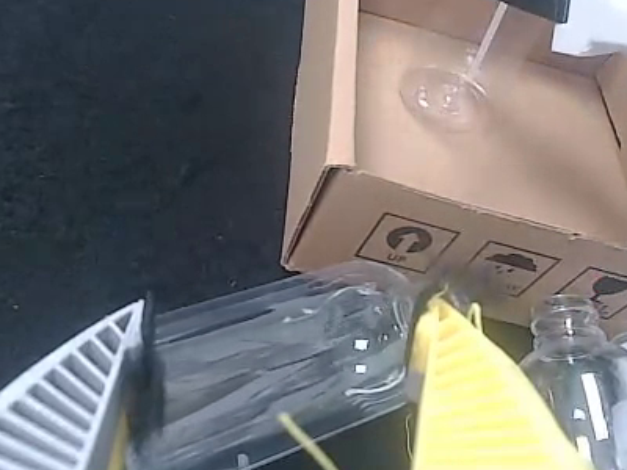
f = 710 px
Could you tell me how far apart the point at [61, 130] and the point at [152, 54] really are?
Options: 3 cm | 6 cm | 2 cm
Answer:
6 cm
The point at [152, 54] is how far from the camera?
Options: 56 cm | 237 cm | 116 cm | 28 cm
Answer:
28 cm
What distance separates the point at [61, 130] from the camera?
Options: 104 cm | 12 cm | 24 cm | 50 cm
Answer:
24 cm
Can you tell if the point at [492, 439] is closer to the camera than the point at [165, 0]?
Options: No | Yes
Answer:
Yes
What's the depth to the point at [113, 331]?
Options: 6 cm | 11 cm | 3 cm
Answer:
11 cm
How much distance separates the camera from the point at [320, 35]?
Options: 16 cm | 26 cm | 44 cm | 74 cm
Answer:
26 cm
